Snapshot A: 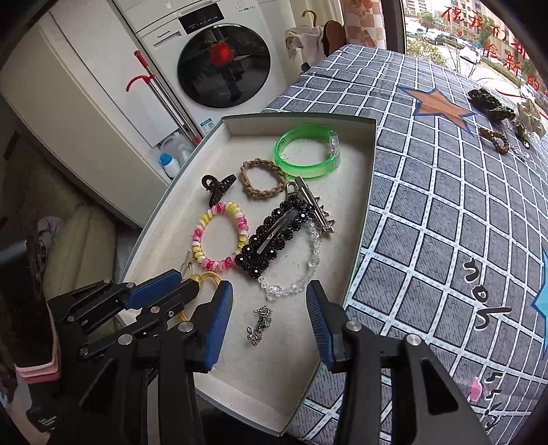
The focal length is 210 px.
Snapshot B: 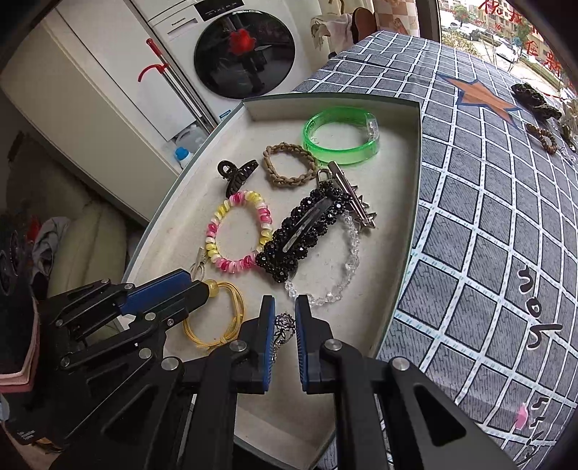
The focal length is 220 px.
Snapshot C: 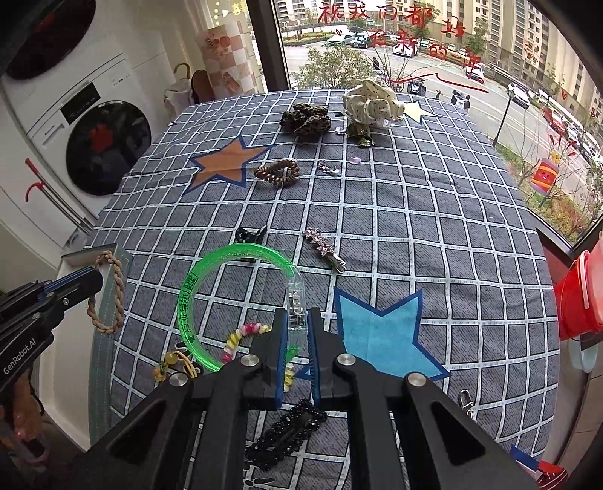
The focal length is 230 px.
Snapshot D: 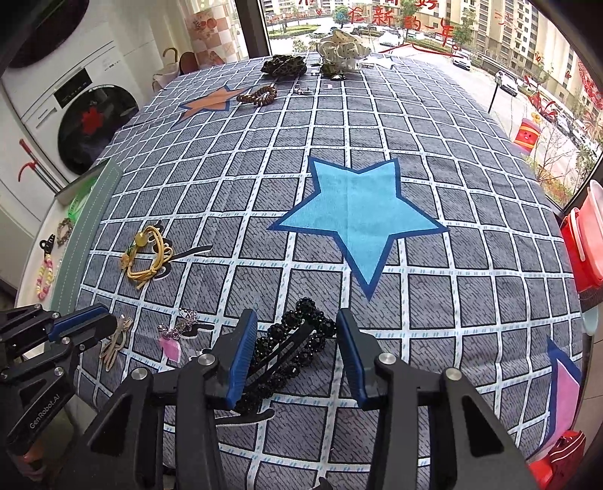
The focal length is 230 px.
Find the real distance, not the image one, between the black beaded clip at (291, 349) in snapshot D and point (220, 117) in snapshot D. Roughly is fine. 316 mm.
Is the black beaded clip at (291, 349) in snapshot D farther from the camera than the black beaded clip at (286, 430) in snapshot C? No.
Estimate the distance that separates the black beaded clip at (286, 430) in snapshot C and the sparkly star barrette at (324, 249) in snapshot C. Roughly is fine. 170 mm.
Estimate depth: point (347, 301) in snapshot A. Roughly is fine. 149 mm.
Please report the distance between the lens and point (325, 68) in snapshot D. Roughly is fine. 301 mm.
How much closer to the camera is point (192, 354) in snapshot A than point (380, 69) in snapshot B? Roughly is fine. 178 mm.
